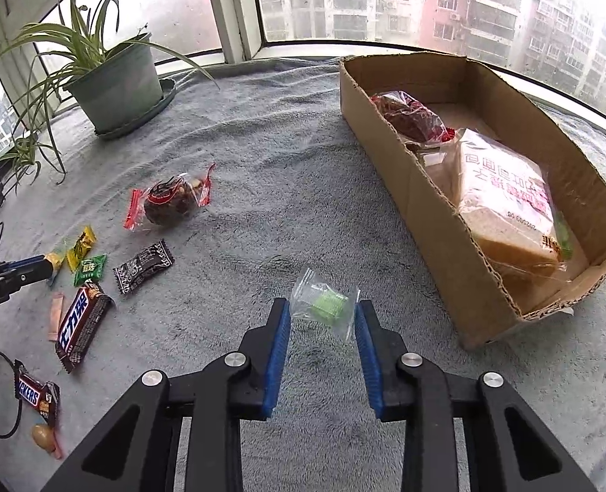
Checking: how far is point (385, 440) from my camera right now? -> 4.6 in
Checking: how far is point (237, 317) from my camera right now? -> 6.4 in
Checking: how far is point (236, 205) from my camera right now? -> 8.3 in
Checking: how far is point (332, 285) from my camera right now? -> 6.6 in
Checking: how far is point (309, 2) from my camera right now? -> 11.4 in
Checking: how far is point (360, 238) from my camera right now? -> 7.2 in
